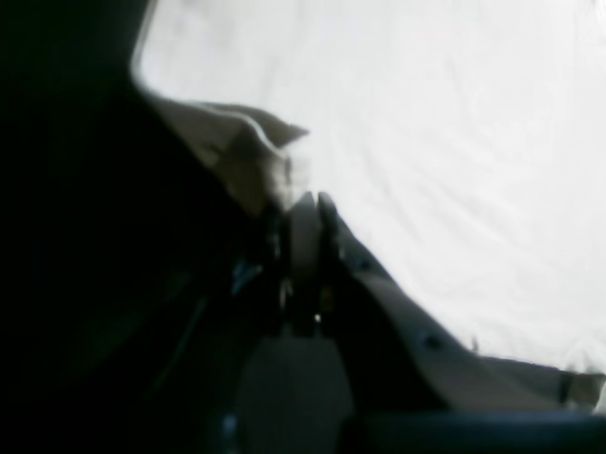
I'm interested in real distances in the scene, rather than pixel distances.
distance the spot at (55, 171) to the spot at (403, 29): 0.211 m.
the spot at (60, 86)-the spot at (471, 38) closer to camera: The spot at (60, 86).
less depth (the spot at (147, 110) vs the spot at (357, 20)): The spot at (147, 110).
